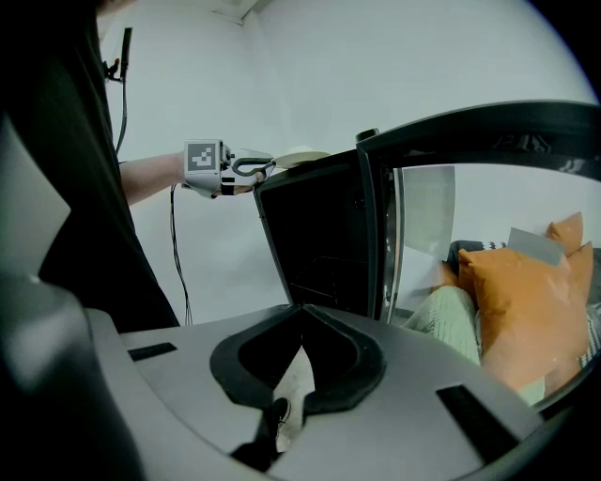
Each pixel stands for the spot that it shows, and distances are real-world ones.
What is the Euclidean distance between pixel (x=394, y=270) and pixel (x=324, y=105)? From pixel (x=394, y=270) to pixel (x=324, y=105) it is 84.3 centimetres.
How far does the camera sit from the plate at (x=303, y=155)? Measured from the camera, the plate at (x=303, y=155) is 28.3 centimetres away.
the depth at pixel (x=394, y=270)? Pixel (x=394, y=270) sits 19.2 centimetres from the camera.
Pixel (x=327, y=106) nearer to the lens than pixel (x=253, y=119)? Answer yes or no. Yes
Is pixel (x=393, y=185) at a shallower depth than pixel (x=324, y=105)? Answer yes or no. Yes
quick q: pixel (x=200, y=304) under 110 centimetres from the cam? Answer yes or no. Yes
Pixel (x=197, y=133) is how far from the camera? The distance from the camera to pixel (x=197, y=133) is 50.7 centimetres.
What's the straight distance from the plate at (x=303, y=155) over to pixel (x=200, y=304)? The real-world distance between the plate at (x=303, y=155) and pixel (x=200, y=304) is approximately 78.6 centimetres.
